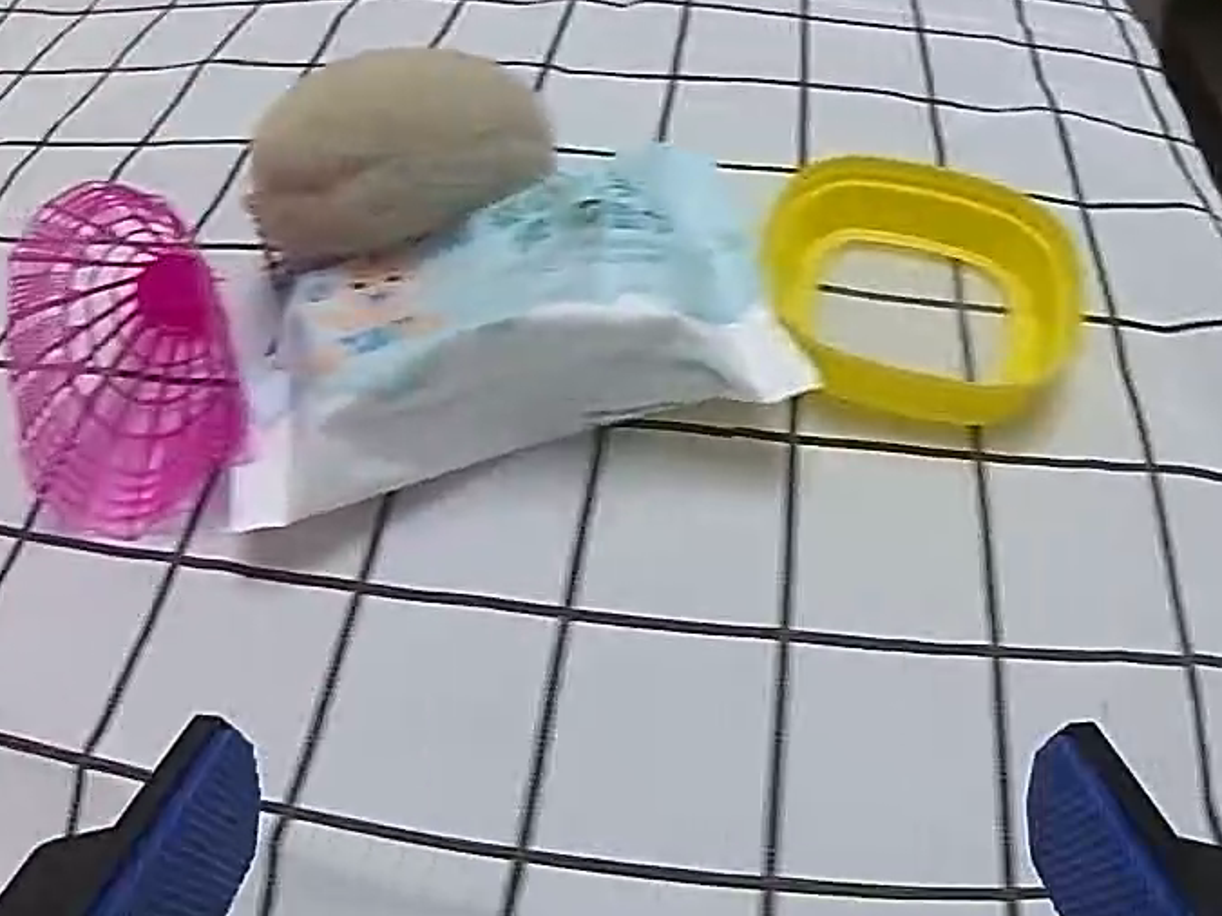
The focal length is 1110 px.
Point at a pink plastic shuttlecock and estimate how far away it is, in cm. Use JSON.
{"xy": [125, 388], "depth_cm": 22.8}
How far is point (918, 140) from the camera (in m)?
0.301
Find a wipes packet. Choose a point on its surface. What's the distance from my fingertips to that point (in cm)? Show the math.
Where the fingertips would meet: pixel (642, 725), depth: about 13.1 cm
Wipes packet: pixel (609, 290), depth: about 20.0 cm
Forward = object depth - fingertip depth = 20.0 - 13.1 = 6.9 cm
Right of the fingertips: about -0.6 cm
Down from the fingertips: about -6.1 cm
Total distance = sqrt(forward^2 + right^2 + down^2) = sqrt(6.9^2 + (-0.6)^2 + (-6.1)^2) = 9.2 cm
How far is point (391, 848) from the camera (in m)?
0.166
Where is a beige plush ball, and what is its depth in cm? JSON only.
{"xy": [377, 151], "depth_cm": 20.7}
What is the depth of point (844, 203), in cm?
26.4
